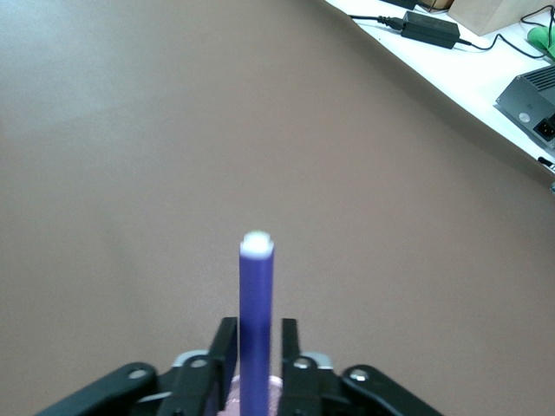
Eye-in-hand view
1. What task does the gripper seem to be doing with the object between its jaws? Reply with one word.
Grasping
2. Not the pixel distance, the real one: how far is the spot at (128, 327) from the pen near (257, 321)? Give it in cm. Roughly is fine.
18 centimetres
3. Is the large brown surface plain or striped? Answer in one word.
Plain
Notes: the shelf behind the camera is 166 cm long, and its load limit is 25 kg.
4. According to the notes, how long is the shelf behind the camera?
166 cm long
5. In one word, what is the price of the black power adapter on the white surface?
Unknown
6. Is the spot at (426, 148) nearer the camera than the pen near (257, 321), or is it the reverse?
the pen near (257, 321)
